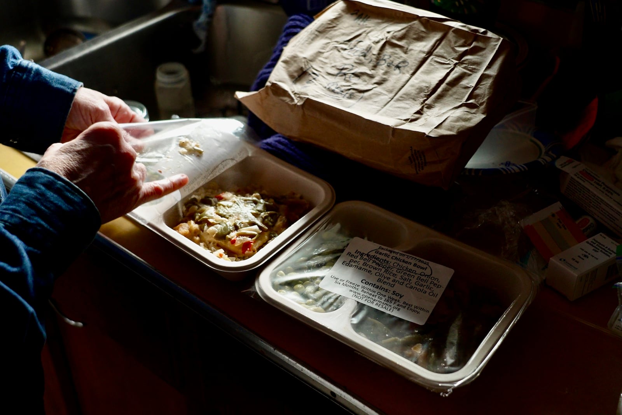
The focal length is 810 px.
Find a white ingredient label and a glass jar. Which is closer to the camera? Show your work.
White ingredient label: pixel (388, 280), depth ≈ 68.6 cm
Glass jar: pixel (173, 91), depth ≈ 105.1 cm
Comparison: 68.6 < 105.1
Closer to the camera: white ingredient label
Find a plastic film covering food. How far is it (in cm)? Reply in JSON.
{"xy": [387, 333], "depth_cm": 65.7}
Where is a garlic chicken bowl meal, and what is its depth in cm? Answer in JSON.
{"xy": [226, 195], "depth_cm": 77.7}
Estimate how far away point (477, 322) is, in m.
0.67
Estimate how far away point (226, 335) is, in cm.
69.5
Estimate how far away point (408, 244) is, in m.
0.72
